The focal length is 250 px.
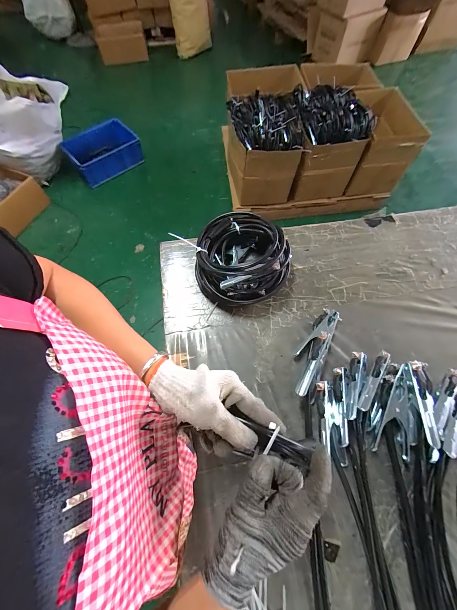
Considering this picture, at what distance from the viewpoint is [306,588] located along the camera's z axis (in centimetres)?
36.6

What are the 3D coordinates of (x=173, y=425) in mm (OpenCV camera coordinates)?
(-67, 147, 302)

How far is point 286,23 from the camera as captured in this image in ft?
6.019

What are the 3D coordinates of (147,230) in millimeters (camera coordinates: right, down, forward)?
(-532, -490, 1618)

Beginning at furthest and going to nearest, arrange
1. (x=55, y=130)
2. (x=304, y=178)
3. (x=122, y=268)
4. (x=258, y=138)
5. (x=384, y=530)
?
1. (x=55, y=130)
2. (x=122, y=268)
3. (x=304, y=178)
4. (x=258, y=138)
5. (x=384, y=530)

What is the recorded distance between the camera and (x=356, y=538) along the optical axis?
388mm

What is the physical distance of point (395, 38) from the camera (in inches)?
68.04

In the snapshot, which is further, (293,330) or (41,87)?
(41,87)

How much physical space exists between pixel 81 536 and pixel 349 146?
1.513 m

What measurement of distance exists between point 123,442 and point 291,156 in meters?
1.354

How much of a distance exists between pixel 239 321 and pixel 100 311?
299 millimetres

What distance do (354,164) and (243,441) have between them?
146.5cm

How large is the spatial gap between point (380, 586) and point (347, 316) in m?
0.428

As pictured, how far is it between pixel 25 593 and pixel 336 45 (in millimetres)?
2672

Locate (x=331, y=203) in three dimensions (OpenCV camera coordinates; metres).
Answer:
(0.622, -0.613, 1.491)

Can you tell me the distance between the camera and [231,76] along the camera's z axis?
1.384m

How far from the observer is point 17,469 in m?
0.148

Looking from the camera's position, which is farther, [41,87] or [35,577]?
[41,87]

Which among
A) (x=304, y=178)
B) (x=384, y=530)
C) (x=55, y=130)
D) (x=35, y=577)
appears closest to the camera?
(x=35, y=577)

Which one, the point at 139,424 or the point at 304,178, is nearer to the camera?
the point at 139,424

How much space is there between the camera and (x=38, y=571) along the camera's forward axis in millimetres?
138

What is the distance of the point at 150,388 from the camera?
0.865ft

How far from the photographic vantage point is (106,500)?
0.578 ft
